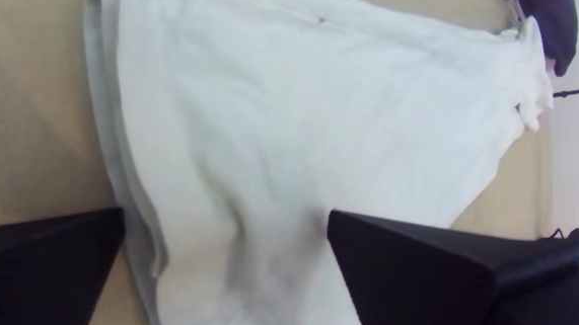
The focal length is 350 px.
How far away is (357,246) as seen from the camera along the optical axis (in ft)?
0.321

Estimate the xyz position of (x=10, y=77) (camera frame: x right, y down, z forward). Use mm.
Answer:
(-88, -26, 83)

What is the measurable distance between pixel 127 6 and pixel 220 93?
4.5cm

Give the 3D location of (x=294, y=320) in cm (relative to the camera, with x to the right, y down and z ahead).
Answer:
(0.4, 6.8, 14.0)

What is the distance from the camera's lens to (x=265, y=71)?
132mm

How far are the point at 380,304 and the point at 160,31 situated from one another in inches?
4.17

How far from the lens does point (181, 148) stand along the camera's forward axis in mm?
107

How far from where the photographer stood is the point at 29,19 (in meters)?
0.086

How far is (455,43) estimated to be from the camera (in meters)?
0.242

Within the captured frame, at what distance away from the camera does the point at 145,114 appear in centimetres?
10.0

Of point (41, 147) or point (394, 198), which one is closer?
point (41, 147)

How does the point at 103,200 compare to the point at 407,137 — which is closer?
the point at 103,200

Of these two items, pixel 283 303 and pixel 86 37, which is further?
pixel 283 303

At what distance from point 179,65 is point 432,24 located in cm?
21.2

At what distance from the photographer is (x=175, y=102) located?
0.345 feet

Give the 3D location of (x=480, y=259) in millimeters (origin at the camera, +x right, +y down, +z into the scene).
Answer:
(35, 18, 55)

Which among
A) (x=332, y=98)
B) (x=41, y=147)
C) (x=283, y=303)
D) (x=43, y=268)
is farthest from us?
(x=332, y=98)

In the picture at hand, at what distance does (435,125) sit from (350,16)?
96mm

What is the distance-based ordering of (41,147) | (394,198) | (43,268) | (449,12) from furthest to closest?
(449,12)
(394,198)
(41,147)
(43,268)

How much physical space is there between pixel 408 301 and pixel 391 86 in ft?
0.467

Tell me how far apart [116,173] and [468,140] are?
0.245 meters

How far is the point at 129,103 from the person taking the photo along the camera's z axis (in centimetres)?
9.8

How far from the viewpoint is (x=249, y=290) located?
12.8 centimetres
